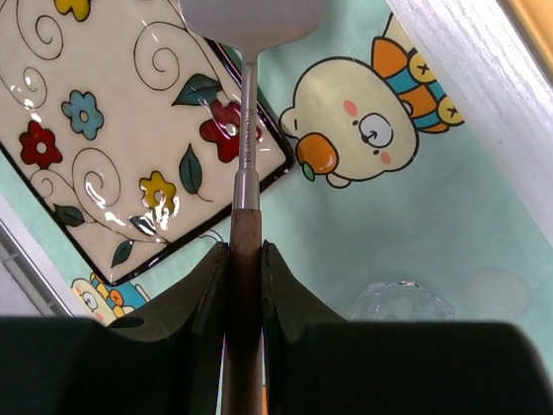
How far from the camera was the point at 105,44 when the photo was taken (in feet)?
0.793

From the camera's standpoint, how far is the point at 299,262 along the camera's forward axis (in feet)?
0.843

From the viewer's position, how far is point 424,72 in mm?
189

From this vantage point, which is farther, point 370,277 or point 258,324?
point 370,277

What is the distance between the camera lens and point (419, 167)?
206mm

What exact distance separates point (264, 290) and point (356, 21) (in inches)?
6.08

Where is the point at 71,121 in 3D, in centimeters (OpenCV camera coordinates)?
(-15.0, -6.3, 27.7)

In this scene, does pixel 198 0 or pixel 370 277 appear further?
pixel 370 277

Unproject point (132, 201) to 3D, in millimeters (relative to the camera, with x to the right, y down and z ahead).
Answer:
(-106, -5, 282)

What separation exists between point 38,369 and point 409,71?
0.651 feet

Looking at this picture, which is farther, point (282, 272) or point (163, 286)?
point (163, 286)

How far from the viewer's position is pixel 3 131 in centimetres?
30.2

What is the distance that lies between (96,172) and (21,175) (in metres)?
0.076

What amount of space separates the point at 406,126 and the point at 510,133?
4.7 centimetres

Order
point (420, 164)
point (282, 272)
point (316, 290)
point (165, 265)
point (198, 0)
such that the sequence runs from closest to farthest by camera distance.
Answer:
point (282, 272), point (198, 0), point (420, 164), point (316, 290), point (165, 265)

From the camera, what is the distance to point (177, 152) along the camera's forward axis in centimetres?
25.1

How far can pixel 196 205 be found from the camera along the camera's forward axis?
0.256 m

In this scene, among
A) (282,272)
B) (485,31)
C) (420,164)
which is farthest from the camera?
(420,164)

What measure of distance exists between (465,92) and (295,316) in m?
0.157

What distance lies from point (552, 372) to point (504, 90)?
0.159 meters

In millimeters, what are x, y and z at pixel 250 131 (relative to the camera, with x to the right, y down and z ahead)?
(-10, -28, 144)

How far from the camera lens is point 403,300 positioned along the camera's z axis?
237 mm

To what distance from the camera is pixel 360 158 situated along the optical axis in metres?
0.216
